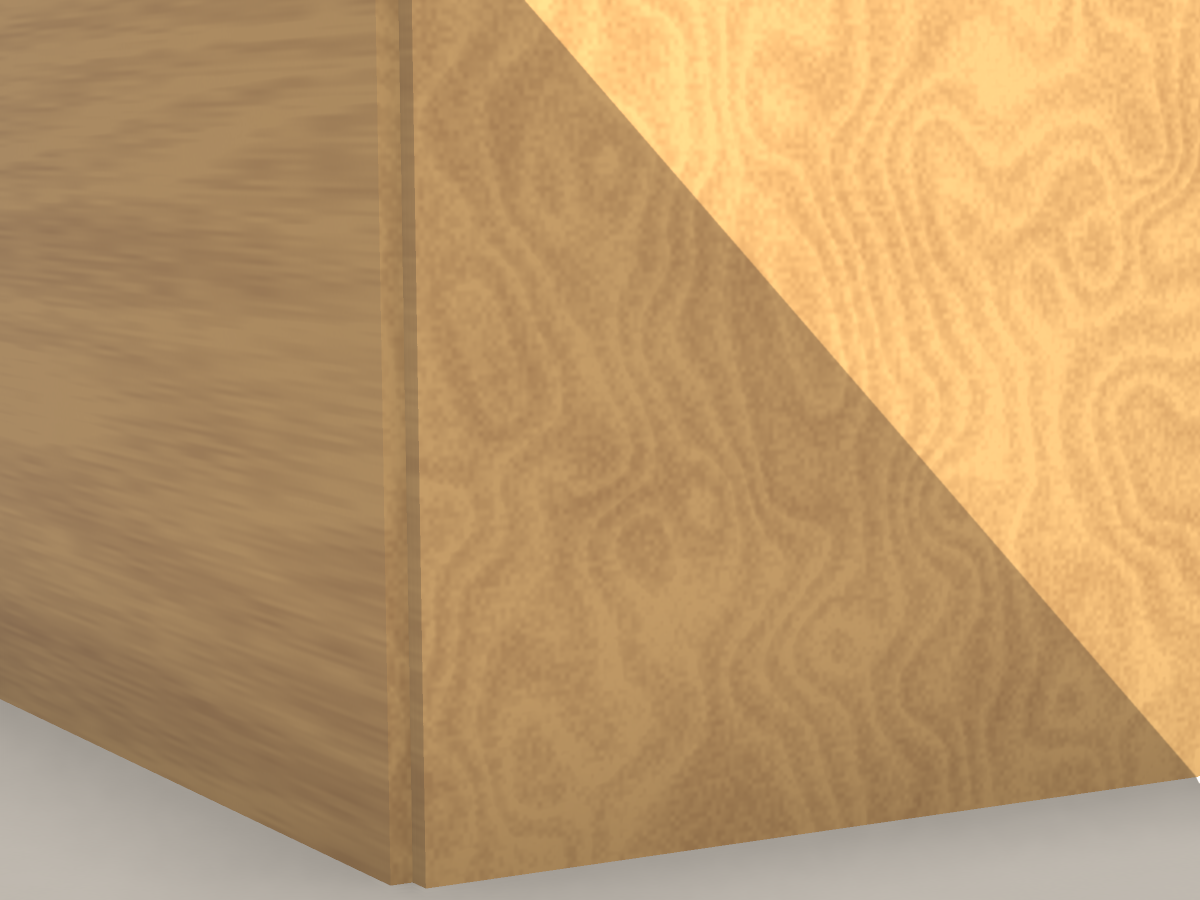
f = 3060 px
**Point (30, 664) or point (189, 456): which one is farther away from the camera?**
Point (30, 664) is deeper.

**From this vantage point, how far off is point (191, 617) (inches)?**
Roughly 19.4 inches from the viewpoint.

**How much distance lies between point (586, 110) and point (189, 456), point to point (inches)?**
I'd say 3.9 inches.

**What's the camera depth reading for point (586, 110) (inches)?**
The depth is 17.1 inches.

